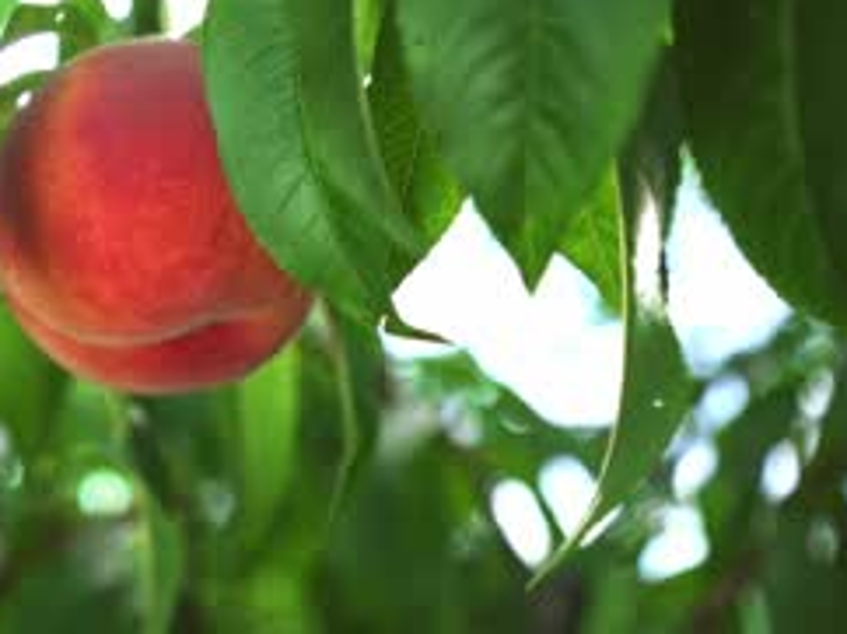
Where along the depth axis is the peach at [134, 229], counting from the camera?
68.2 centimeters, roughly.
